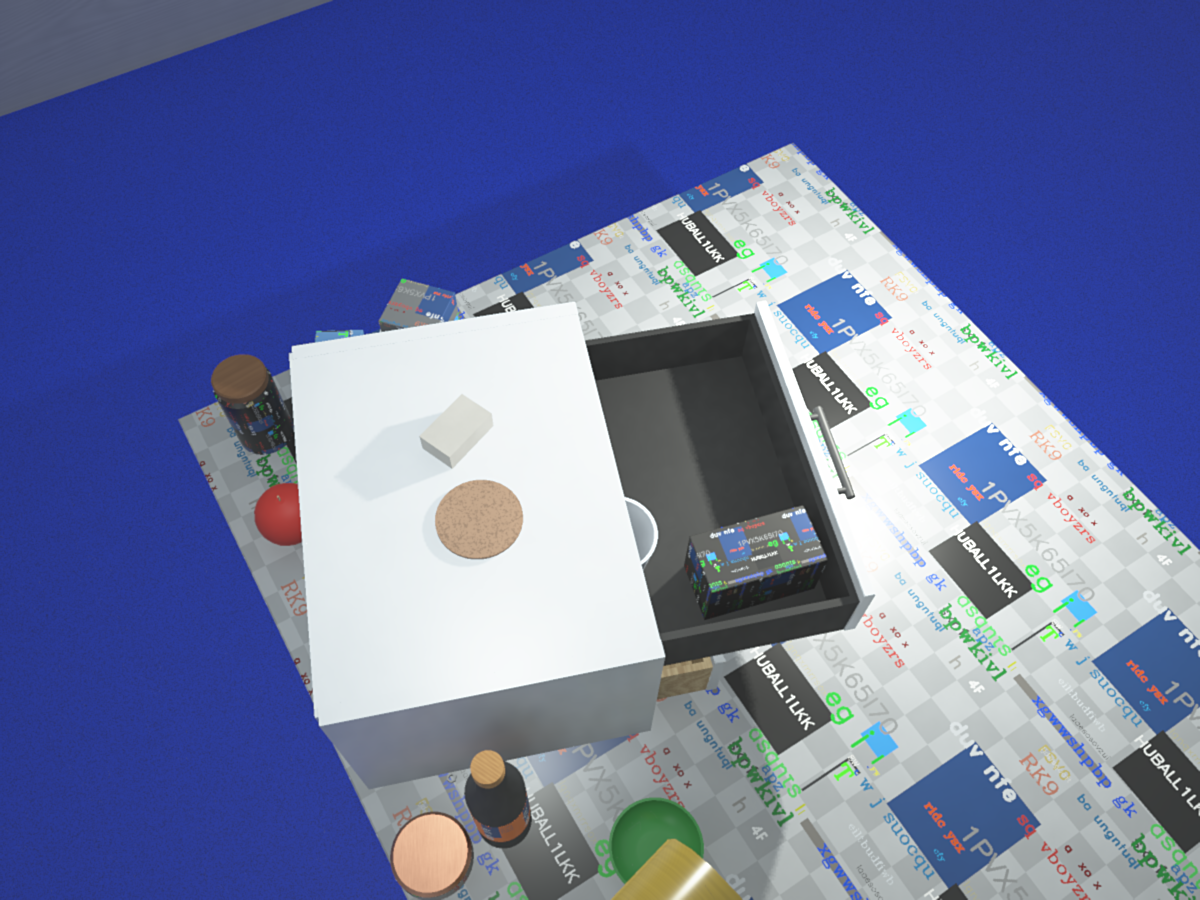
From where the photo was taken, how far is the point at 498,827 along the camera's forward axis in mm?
1011

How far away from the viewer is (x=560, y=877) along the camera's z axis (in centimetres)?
109.6

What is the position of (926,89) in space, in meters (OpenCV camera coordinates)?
(0.962, -1.062, 3.032)

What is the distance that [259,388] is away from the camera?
1.252 m

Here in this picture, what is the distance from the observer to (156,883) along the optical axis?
189.4cm

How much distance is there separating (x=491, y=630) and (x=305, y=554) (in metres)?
0.203

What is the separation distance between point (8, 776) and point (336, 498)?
141.1cm

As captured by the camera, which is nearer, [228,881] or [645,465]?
[645,465]

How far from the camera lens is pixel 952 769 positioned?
1159mm

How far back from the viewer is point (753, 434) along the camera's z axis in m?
1.224

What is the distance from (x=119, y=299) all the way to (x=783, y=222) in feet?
5.917

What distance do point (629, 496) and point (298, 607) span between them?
0.429 meters

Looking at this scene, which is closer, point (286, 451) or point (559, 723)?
point (559, 723)

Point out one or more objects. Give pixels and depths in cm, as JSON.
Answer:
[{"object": "jar", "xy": [252, 404], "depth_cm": 125.9}, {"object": "block", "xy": [456, 431], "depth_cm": 106.1}]

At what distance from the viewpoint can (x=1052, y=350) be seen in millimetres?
2546

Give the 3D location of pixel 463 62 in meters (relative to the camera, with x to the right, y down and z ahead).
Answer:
(-0.407, -1.156, 3.069)

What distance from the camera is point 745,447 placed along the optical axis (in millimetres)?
1215

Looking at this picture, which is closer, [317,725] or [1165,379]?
[317,725]
